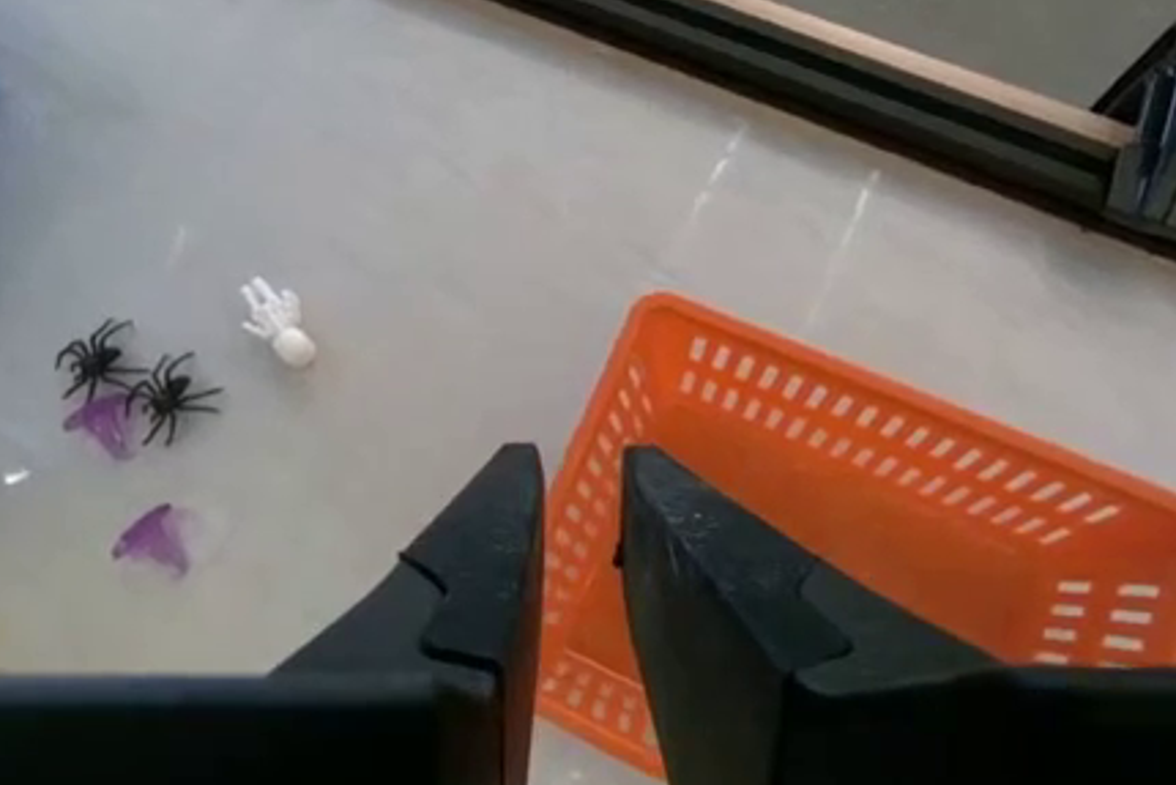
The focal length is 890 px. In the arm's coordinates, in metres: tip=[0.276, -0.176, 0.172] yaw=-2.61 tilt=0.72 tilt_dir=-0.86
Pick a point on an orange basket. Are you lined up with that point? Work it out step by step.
Orange basket: pixel (1051, 556)
Spot straight below the gripper: (641, 598)
Gap right in the picture: about 0.119 m
Gap up in the picture: about 0.010 m
Picture right, in the arm's axes = (cos(yaw), sin(yaw)) = (cos(-2.61), sin(-2.61)) = (-0.862, -0.507)
Picture up, in the arm's axes = (-sin(yaw), cos(yaw)) = (0.507, -0.862)
Move = gap right * picture right + gap up * picture up = 0.119 * (-0.862, -0.507) + 0.010 * (0.507, -0.862) = (-0.098, -0.069) m
Goal = tip + move = (0.276, -0.176) + (-0.098, -0.069) = (0.178, -0.245) m
Distance to move = sqrt((-0.098)^2 + (-0.069)^2) = 0.120 m
Lined up (within 0.02 m)? 0.120 >= 0.02, so no
